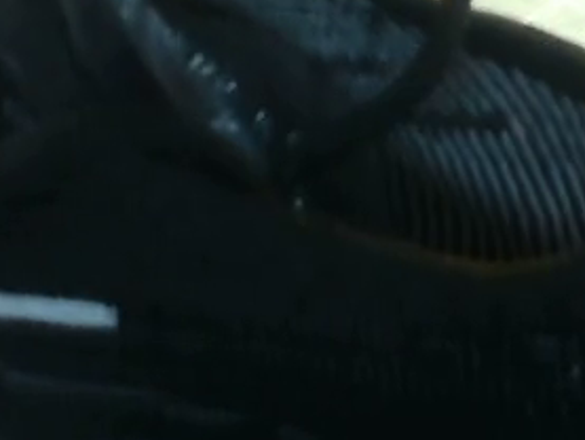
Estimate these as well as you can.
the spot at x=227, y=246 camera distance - 12.5 centimetres
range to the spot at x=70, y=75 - 13.7 centimetres
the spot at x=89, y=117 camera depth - 13.6 centimetres
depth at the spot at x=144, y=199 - 13.2 centimetres
